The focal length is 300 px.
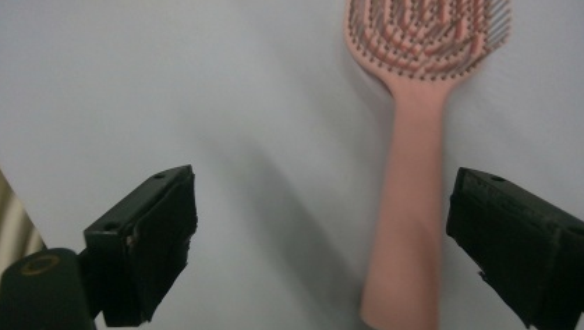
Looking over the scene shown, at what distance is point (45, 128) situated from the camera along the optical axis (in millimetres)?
158

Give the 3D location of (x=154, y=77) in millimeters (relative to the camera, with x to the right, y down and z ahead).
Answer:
(-73, -47, 160)

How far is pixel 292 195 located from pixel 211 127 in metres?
0.05

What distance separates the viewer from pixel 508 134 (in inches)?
5.84

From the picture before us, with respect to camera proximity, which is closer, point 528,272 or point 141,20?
point 528,272

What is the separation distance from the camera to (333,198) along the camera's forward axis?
14.7 cm

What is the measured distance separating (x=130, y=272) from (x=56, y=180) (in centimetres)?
12.9

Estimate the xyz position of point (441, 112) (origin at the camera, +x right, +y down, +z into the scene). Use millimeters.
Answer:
(64, -23, 130)

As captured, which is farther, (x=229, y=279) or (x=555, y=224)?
(x=229, y=279)

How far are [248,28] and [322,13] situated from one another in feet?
0.13

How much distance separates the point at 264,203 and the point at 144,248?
85 mm

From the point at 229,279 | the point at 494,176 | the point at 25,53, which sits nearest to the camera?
the point at 494,176

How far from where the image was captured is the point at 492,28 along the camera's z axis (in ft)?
0.51

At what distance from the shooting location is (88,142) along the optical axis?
15.6cm

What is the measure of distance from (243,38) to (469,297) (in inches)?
6.65

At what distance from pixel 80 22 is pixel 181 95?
7.4 cm

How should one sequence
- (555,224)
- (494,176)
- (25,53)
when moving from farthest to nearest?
(25,53) → (494,176) → (555,224)

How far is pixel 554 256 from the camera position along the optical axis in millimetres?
61

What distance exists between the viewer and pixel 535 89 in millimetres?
151

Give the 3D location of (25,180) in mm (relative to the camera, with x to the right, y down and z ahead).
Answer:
(-138, 8, 155)

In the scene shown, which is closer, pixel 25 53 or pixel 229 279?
pixel 229 279

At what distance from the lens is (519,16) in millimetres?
157

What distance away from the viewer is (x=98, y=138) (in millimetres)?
156
